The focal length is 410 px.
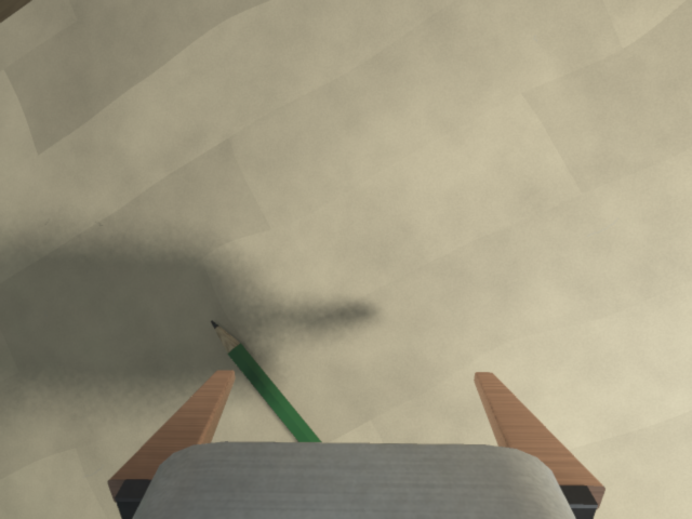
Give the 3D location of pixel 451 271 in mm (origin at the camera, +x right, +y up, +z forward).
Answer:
(50, -6, 193)

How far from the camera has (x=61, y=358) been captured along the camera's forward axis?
227mm

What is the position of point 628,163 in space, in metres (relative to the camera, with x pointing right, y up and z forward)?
(0.125, 0.042, 0.180)

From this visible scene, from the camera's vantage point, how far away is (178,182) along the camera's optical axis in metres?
0.214

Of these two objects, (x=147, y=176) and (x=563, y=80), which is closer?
(x=563, y=80)

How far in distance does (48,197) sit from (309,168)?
0.150m

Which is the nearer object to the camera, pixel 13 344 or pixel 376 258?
pixel 376 258

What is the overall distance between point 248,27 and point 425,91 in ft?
0.315

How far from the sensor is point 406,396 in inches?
7.76

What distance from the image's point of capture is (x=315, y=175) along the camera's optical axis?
203 millimetres

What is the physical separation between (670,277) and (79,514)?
0.322m

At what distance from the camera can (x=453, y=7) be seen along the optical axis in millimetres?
191

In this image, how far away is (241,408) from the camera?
211mm

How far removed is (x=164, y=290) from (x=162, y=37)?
13.3cm

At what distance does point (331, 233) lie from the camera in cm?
20.2

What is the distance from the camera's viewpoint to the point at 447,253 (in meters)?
0.193
